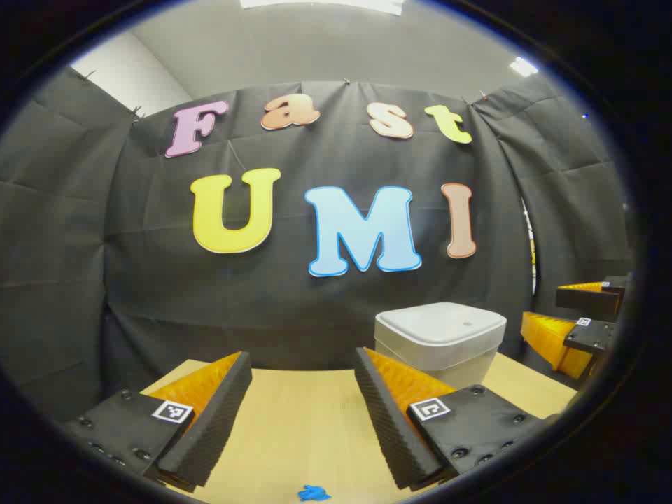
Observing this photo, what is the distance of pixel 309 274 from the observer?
0.766 meters

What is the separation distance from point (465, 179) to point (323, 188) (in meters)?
0.715

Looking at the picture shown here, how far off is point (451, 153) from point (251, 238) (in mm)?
1044

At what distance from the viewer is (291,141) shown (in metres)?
0.809

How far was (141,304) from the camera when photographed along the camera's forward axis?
654 mm

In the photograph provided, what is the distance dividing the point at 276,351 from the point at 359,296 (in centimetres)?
37.9

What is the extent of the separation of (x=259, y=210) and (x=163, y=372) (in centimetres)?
93.5

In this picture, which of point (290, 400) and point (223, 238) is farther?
point (223, 238)

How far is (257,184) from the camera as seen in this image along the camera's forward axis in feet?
2.533

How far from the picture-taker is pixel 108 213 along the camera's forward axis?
0.658 meters

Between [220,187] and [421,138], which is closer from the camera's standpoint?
[220,187]

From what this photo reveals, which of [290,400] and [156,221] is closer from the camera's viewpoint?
[290,400]

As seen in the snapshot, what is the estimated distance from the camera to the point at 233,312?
0.712 metres

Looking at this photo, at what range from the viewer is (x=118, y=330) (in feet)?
1.989

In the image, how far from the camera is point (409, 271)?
810 mm

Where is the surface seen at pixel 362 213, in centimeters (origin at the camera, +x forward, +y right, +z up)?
(81.6, 10.0, 16.2)

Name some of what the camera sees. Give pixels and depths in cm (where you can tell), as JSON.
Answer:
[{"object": "bin", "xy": [438, 339]}, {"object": "wooden table", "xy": [300, 426], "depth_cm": 36.7}]

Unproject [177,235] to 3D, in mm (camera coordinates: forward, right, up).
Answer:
(716, -614, 81)
